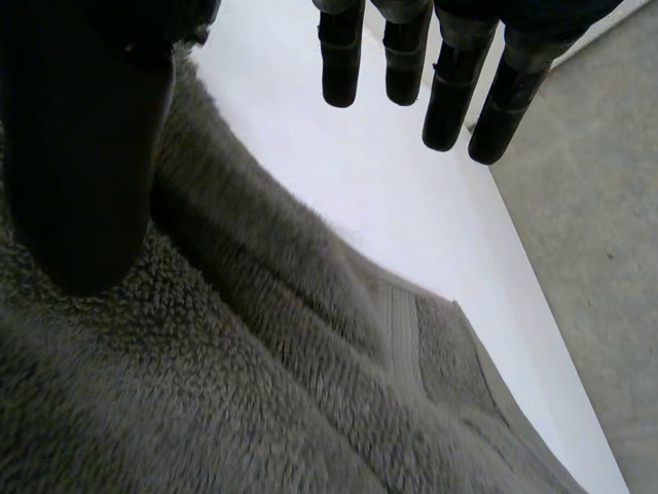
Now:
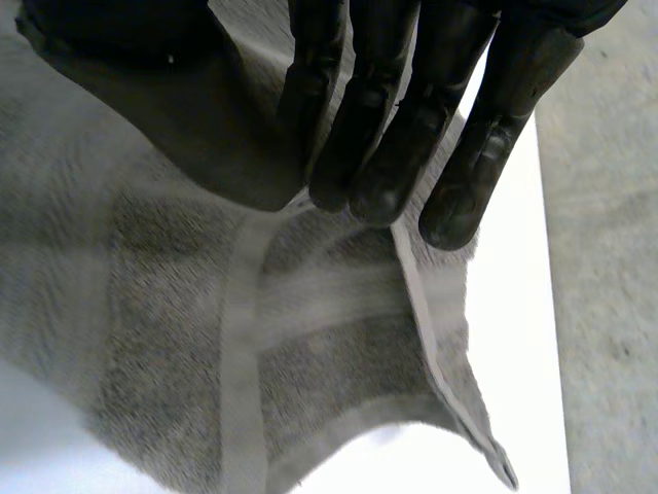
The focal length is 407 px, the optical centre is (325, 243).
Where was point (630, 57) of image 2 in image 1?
[641, 260]
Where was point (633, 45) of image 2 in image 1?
[640, 248]
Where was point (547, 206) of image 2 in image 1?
[610, 439]
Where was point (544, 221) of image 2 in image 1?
[615, 464]
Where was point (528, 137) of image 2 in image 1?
[560, 354]
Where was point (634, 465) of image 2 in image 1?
out of view
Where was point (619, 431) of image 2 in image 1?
out of view
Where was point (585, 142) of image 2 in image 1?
[628, 355]
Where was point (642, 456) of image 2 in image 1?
out of view
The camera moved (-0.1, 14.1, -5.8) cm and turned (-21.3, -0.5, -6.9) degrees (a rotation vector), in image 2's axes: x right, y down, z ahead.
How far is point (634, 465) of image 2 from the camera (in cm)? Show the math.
Match in image 1: out of view, so can't triangulate
Depth by eye ≈ 47.8 cm
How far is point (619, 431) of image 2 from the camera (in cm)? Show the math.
Match in image 1: out of view, so can't triangulate
Depth by eye ≈ 49.4 cm
